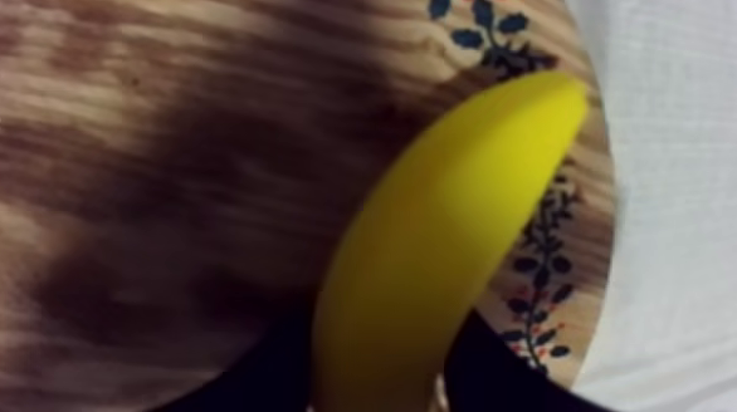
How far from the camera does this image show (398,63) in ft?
0.346

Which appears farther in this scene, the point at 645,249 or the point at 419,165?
the point at 645,249

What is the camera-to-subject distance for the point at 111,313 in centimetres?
11.8

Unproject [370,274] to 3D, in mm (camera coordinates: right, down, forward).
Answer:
(0, 13, 91)

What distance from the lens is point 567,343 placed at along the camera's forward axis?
14.0 centimetres

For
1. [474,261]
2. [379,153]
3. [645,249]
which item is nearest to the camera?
[474,261]

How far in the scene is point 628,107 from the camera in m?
0.126

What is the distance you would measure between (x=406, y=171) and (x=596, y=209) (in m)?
0.064

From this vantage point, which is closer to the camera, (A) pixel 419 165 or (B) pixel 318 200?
(A) pixel 419 165

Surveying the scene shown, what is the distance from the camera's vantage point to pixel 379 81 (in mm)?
107

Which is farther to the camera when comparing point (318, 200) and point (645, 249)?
point (645, 249)

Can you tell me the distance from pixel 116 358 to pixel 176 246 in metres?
0.043

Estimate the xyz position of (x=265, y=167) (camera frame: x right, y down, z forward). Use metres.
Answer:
(-0.024, -0.009, 0.112)

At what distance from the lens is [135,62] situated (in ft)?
0.318

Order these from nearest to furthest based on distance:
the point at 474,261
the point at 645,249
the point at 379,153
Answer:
1. the point at 474,261
2. the point at 379,153
3. the point at 645,249

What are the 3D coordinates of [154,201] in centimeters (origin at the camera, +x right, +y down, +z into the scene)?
(-5.2, -0.1, 11.0)

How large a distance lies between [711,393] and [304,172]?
0.241 metres

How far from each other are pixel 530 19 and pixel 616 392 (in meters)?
0.158

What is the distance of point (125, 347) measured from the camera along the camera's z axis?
123 millimetres

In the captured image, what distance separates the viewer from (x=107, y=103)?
99 mm

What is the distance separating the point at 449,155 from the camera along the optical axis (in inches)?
3.48

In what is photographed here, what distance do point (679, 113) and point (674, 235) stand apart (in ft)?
0.148

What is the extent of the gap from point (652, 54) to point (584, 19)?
2.7 centimetres
